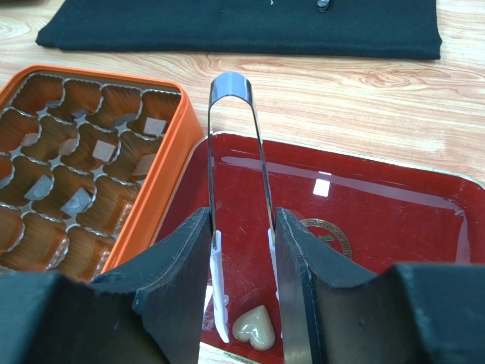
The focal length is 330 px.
Splitting the image down the middle, would the left piece hold more or less of the dark red tray at (393,211) than the right piece?
Less.
If the photo were flipped horizontally, which side would the orange box at (45,201) be on, right or left?
Right.
If the hand sits mid-frame, which side of it, left or right, has less room to spare because of the dark red tray at (393,211)?
Right.
